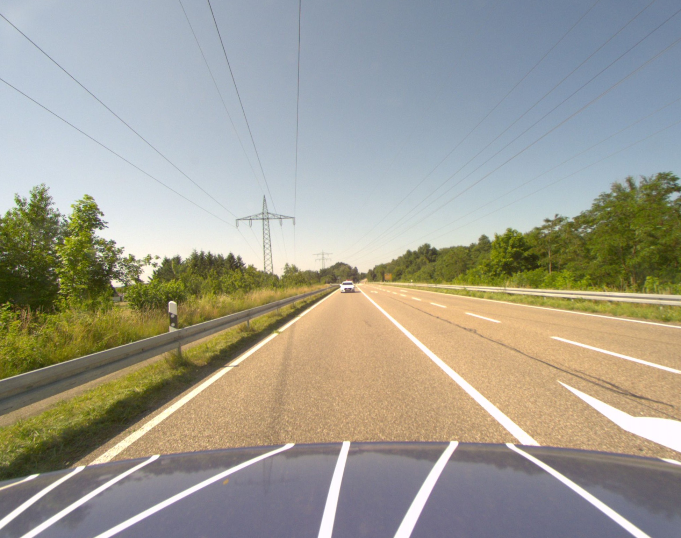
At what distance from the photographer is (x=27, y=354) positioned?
21.4 ft

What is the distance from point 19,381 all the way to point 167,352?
346cm

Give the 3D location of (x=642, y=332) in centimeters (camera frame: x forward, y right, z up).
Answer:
(817, 801, -170)

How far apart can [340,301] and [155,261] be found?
12.9 m

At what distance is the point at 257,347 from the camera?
8236mm

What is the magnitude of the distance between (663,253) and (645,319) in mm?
15267

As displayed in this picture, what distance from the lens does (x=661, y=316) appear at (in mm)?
9232

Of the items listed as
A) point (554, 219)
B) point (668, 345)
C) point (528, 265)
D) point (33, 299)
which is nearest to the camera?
point (668, 345)

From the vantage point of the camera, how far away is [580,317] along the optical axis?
11.3 m

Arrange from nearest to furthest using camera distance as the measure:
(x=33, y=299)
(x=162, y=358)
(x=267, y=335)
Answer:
(x=162, y=358)
(x=267, y=335)
(x=33, y=299)

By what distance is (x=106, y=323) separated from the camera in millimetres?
9299

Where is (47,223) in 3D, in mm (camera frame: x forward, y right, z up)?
(16739, -14969, 2289)

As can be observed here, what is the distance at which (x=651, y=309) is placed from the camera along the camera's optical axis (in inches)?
395

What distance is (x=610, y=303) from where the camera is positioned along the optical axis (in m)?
11.7

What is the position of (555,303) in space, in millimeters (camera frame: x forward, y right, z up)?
(14141, 9768, -1607)

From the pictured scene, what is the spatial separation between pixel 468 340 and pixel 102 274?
720 inches

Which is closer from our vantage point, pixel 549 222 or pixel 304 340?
pixel 304 340

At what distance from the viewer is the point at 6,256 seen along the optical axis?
1661cm

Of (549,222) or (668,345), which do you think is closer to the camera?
(668,345)

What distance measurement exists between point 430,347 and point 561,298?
10.5 m

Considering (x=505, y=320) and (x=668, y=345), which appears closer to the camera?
(x=668, y=345)

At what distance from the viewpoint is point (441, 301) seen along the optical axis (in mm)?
21226

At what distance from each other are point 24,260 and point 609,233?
36.0m
